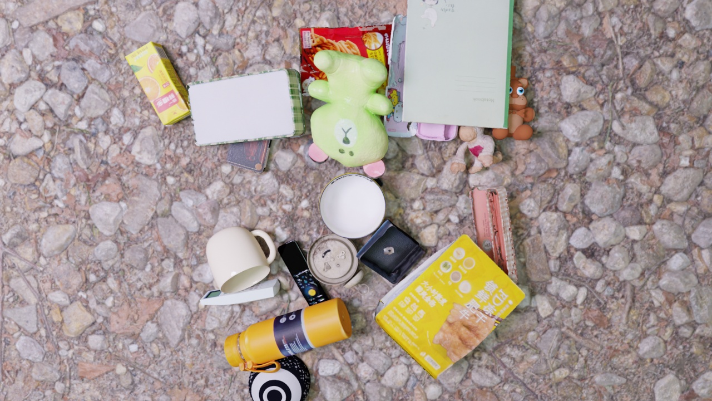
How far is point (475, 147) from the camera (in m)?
0.85
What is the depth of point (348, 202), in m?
0.88
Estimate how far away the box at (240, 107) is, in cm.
87.4
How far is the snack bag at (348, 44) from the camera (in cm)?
89.4
